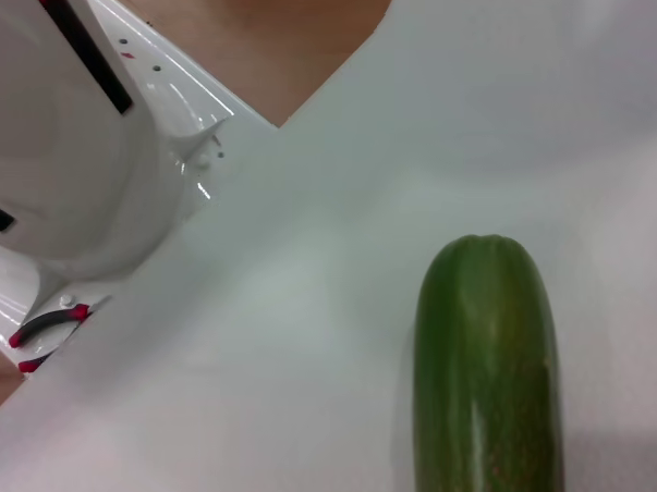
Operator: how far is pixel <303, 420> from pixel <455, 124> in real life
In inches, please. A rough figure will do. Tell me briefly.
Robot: That's roughly 5 inches.
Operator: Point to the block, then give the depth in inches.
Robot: This photo doesn't show any block.
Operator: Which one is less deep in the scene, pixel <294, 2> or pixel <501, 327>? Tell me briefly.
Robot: Pixel <501, 327>, I think.
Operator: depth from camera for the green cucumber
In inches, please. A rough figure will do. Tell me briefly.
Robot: The camera is 7 inches from the green cucumber.
